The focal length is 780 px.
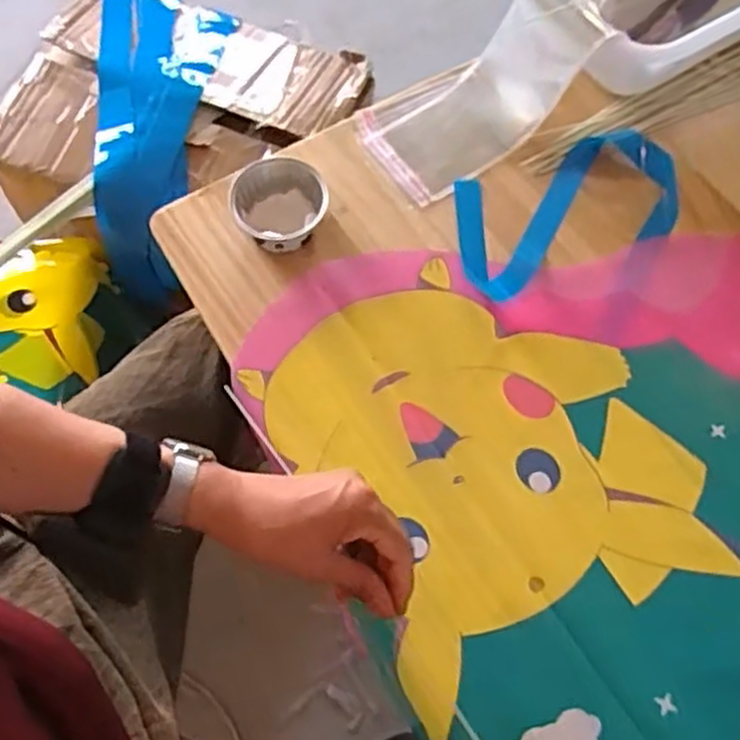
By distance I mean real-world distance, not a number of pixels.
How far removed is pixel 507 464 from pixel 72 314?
0.606 metres

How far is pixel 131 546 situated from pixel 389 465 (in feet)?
0.792

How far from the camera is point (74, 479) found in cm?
41.8

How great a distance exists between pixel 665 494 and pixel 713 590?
0.078 meters

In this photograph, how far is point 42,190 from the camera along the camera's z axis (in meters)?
0.979

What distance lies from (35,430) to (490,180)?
0.485m

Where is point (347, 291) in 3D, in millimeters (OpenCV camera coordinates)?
(-23, -64, 685)

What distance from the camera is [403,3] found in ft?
5.113

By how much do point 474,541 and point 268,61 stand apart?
73.0 centimetres

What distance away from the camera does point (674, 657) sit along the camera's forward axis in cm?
56.8

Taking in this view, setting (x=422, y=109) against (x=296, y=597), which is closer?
(x=422, y=109)

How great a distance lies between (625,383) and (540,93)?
28.4 cm

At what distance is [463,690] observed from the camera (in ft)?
1.829

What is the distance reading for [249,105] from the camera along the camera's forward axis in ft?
3.312

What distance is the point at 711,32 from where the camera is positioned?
0.725m

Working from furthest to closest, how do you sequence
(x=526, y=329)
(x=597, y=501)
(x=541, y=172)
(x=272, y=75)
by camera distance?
(x=272, y=75) > (x=541, y=172) > (x=526, y=329) > (x=597, y=501)

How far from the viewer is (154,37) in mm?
1070

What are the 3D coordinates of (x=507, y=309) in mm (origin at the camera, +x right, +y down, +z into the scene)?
(112, -47, 680)

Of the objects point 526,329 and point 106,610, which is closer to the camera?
point 106,610

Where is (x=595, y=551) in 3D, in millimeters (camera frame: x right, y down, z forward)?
(169, 142, 599)

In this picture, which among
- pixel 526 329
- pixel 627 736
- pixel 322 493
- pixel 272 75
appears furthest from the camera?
pixel 272 75

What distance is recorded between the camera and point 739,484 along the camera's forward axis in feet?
2.068

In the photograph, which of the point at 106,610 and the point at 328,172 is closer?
the point at 106,610
